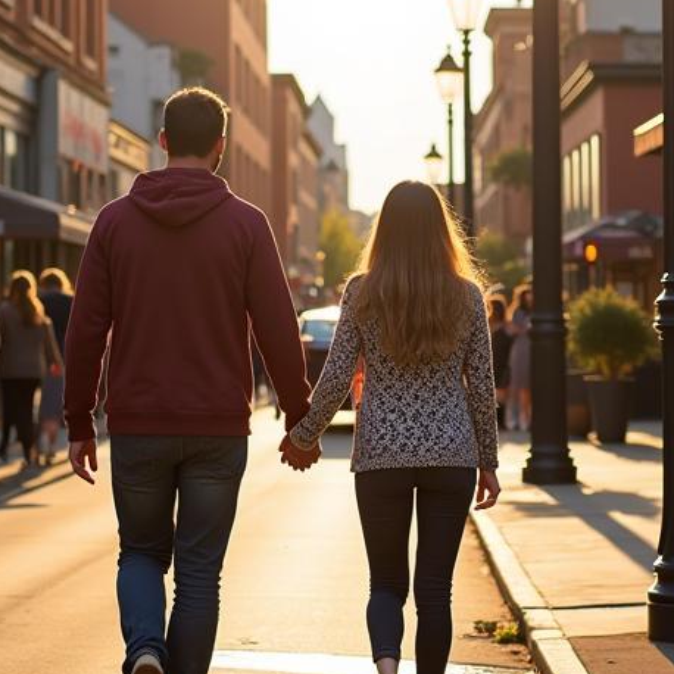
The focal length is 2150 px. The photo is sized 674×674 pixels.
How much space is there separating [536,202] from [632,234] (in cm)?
1805

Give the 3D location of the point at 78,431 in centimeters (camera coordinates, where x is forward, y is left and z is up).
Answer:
(705, 84, -31)

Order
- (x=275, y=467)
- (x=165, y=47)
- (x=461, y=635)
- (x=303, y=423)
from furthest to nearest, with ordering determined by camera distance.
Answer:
1. (x=165, y=47)
2. (x=275, y=467)
3. (x=461, y=635)
4. (x=303, y=423)

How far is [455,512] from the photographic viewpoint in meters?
7.16

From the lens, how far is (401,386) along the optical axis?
7114mm

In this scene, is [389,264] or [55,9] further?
[55,9]

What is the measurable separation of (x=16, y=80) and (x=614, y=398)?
1301 centimetres

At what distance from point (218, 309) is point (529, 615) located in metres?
3.41

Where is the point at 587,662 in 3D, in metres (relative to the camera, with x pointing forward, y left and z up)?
(8.40, -0.97, -1.26)

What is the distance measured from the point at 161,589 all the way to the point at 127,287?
3.22 feet

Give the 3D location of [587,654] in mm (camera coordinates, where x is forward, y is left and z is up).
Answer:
(8624, -995, -1255)

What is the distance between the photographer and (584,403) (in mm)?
24898

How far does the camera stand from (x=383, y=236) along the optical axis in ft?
23.3

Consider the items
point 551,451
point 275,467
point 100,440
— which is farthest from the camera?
point 100,440

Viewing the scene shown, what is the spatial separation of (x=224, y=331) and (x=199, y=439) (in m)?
0.36

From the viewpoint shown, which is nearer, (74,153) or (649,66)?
(74,153)

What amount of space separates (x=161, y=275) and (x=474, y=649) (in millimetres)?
3368

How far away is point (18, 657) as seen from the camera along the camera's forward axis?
30.2 feet

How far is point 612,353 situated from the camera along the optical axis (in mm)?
23811

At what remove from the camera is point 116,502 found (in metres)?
6.92

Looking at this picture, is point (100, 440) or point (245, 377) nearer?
point (245, 377)

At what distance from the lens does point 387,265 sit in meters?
7.08

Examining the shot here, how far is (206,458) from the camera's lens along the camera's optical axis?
688 centimetres
